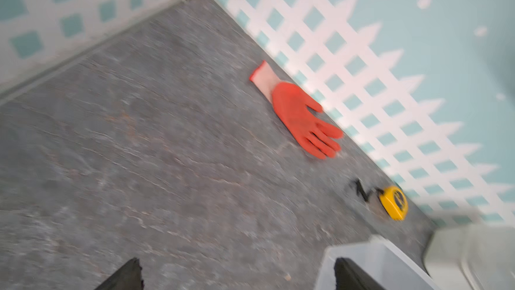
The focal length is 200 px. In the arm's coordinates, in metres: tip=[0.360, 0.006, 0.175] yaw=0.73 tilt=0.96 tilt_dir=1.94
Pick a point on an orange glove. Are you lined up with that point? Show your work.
Orange glove: pixel (301, 121)
Where the gripper would land if lowered vertically: (173, 260)
Offset right in the image ≈ 0.213 m
Offset up in the image ≈ 0.224 m
Image right, in the arm's axes = (cos(yaw), sin(yaw)) = (cos(0.73), sin(0.73)) = (0.745, 0.667)
Image up, in the arm's axes = (-sin(yaw), cos(yaw)) = (-0.667, 0.745)
Move = offset right × image right + offset up × image up = 0.213 × (0.745, 0.667) + 0.224 × (-0.667, 0.745) = (0.009, 0.309) m
New position = tip + move = (0.360, 0.006) + (0.009, 0.309) = (0.369, 0.315) m
Length of the move = √(0.009² + 0.309²) = 0.309 m
Lined up (within 0.02 m)? 0.309 ≥ 0.02, so no
